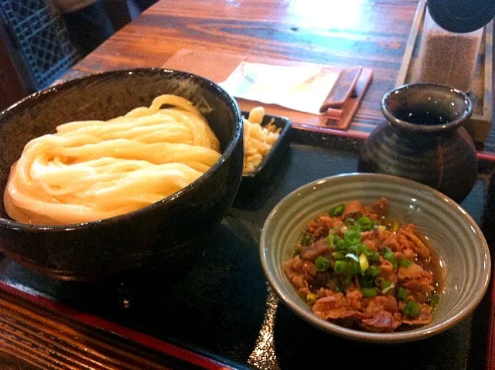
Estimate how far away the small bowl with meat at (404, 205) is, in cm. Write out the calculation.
Opposite edges: (259, 257), (490, 257)
True size ≈ 17.0 cm
Apparent size = 490 - 259 = 231 px
Focal length ≈ 490 px
Depth = focal length × true size / apparent size = 490 × 17.0 / 231 = 36.1 cm
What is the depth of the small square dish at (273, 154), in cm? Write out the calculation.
Opposite edges: (281, 116), (253, 194)
True size ≈ 8.0 cm
Apparent size = √((281 - 253)² + (194 - 116)²) = 83 px
Depth = focal length × true size / apparent size = 490 × 8.0 / 83 = 47.2 cm
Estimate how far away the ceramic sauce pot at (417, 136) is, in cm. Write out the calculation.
Opposite edges: (363, 142), (477, 178)
True size ≈ 9.7 cm
Apparent size = √((477 - 363)² + (178 - 142)²) = 120 px
Depth = focal length × true size / apparent size = 490 × 9.7 / 120 = 39.6 cm
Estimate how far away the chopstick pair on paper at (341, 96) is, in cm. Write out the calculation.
Opposite edges: (352, 66), (328, 119)
True size ≈ 6.7 cm
Apparent size = √((352 - 328)² + (119 - 66)²) = 58 px
Depth = focal length × true size / apparent size = 490 × 6.7 / 58 = 56.6 cm
